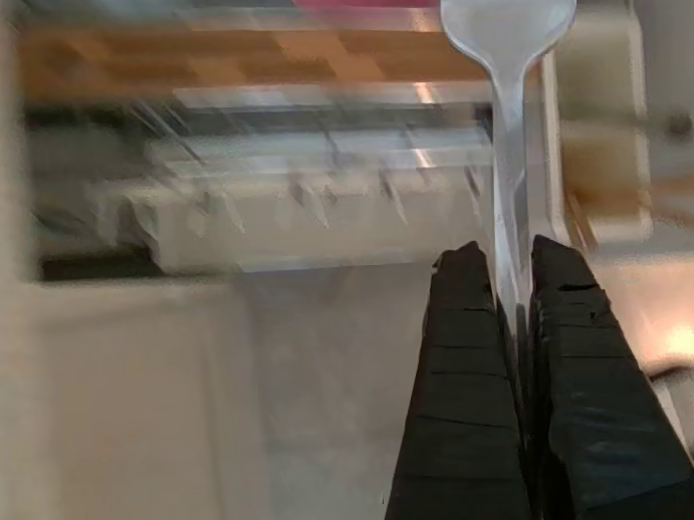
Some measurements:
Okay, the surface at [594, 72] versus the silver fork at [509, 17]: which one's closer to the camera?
the silver fork at [509, 17]
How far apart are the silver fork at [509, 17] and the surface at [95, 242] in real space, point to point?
46.3 centimetres
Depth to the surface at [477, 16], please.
13.1 centimetres
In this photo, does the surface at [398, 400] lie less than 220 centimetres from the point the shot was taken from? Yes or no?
yes
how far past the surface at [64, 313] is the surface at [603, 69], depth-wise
9.2 centimetres
